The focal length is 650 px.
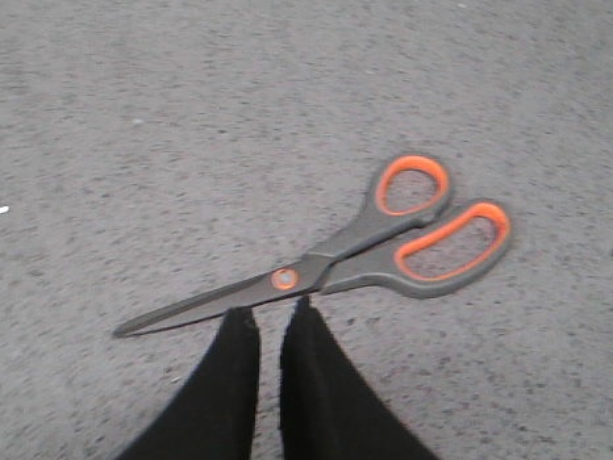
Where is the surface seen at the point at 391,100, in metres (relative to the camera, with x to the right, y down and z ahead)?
(0.051, -0.077, 0.383)

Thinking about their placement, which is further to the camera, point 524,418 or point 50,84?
point 50,84

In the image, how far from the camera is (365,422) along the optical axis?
80 mm

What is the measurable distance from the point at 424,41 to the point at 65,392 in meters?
0.290

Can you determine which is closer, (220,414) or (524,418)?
(220,414)

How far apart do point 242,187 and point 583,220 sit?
18.0 centimetres

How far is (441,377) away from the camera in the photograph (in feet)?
0.989

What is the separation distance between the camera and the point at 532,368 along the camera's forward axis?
30.7cm

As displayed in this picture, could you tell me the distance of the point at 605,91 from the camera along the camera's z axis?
0.401 m

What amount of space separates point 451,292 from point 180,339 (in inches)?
5.18

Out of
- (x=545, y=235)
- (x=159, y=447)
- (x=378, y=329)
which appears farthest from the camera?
(x=545, y=235)

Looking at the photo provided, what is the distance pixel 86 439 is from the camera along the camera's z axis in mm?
274

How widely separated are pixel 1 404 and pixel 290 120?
0.203 m

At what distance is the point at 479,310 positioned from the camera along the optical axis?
0.320m

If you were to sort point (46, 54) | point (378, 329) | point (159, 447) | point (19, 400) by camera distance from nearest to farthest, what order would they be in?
point (159, 447) < point (19, 400) < point (378, 329) < point (46, 54)

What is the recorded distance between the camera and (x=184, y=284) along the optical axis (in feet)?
1.025

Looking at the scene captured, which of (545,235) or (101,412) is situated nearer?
(101,412)

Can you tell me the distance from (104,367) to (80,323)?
2.4cm

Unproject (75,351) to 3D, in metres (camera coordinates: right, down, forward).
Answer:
(-0.103, 0.054, 0.292)

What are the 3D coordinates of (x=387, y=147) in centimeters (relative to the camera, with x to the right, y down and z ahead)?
(4.6, -4.6, 36.5)

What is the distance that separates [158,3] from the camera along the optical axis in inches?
16.10

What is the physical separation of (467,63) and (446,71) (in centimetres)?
1.6

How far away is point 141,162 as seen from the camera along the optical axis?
345 mm
